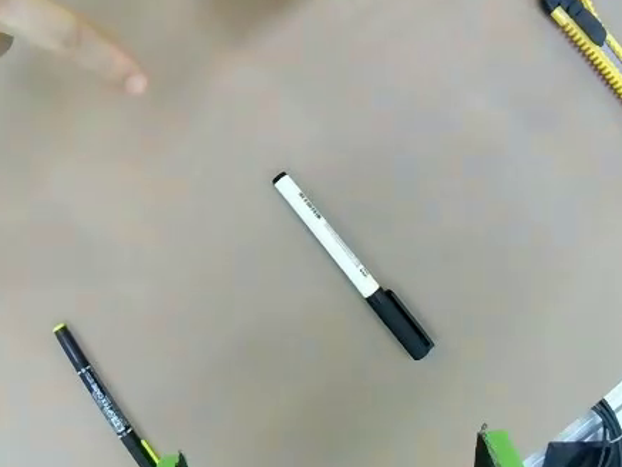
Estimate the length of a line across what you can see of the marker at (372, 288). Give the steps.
Real size: about 13.7 cm
Edges: (278, 175), (426, 353)
Apparent size = sqrt((426 - 278)^2 + (353 - 175)^2) = 231 px
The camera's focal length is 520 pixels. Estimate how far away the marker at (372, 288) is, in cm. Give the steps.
Distance from the camera = focal length * real size / apparent size = 520 * 13.7 / 231 = 30.8 cm
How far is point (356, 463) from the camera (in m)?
0.329
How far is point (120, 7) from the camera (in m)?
0.282
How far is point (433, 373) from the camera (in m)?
0.313
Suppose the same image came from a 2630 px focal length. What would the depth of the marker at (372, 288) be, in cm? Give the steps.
Distance from the camera = focal length * real size / apparent size = 2630 * 13.7 / 231 = 156.0 cm
